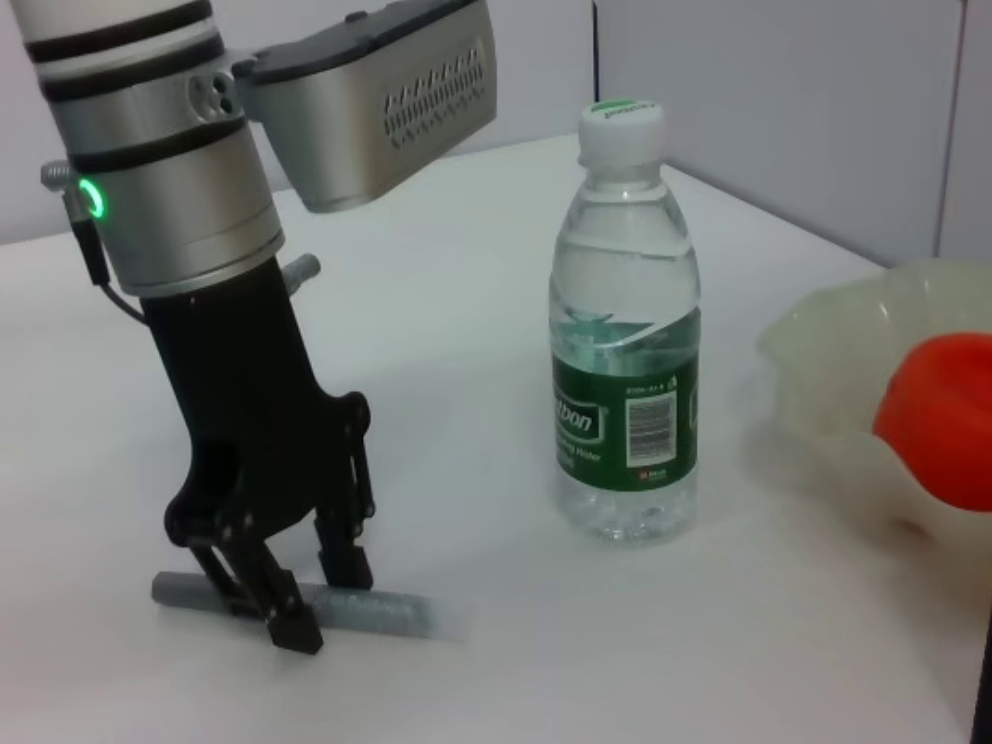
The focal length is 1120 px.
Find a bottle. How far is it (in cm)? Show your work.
Location: (625, 268)
Opposite edges: (624, 101), (624, 540)
Apparent size = 540 − 101 = 439 px
Physical size ≈ 18.0 cm
Distance from the camera = focal length × physical size / apparent size = 1120 × 18.0 / 439 = 45.9 cm
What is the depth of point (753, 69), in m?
0.78
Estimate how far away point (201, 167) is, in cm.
34.0
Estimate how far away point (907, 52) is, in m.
0.65
